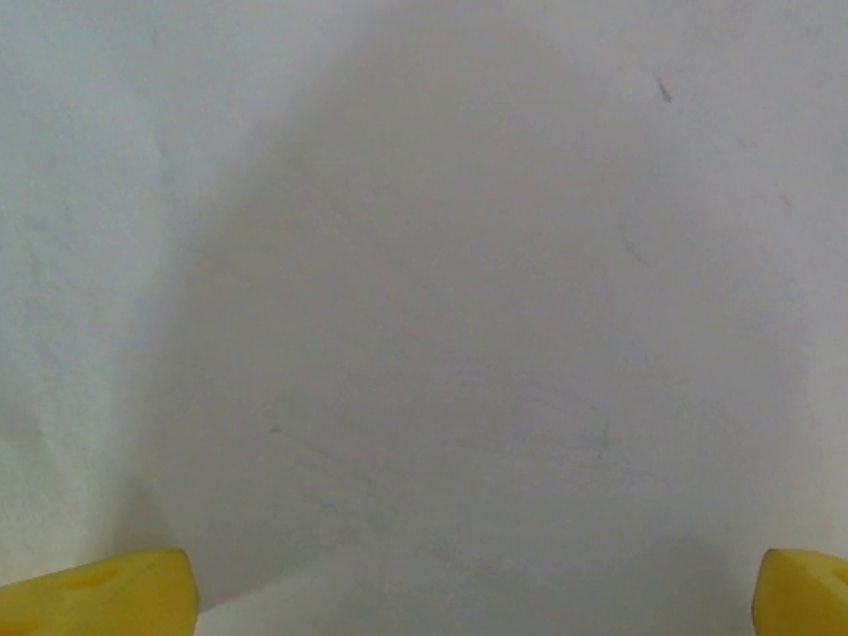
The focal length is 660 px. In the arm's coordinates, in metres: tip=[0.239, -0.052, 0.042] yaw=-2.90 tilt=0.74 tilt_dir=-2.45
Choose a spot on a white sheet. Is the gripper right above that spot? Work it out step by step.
White sheet: pixel (474, 305)
Where the gripper would land: (358, 513)
Gap right in the image ≈ 0.025 m
Gap up in the image ≈ 0.036 m
Image right, in the arm's axes = (cos(yaw), sin(yaw)) = (cos(-2.90), sin(-2.90)) = (-0.971, -0.239)
Image up, in the arm's axes = (-sin(yaw), cos(yaw)) = (0.239, -0.971)
Move = gap right * image right + gap up * image up = 0.025 * (-0.971, -0.239) + 0.036 * (0.239, -0.971) = (-0.016, -0.041) m
New position = tip + move = (0.239, -0.052) + (-0.016, -0.041) = (0.223, -0.093) m
Length of the move = sqrt((-0.016)^2 + (-0.041)^2) = 0.044 m
Lined up (within 0.02 m)? 0.044 >= 0.02, so no
